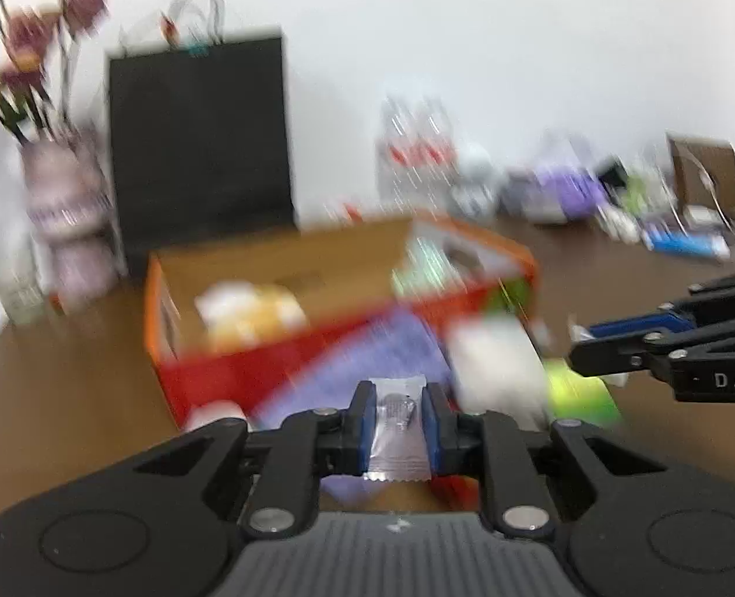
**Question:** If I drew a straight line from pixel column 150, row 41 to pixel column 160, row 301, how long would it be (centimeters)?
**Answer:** 41.1

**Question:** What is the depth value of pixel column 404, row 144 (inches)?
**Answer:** 27.3

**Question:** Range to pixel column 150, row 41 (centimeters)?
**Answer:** 49.3

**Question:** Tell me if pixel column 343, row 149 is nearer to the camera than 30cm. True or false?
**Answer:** false

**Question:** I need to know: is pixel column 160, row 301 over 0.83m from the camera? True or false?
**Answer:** false

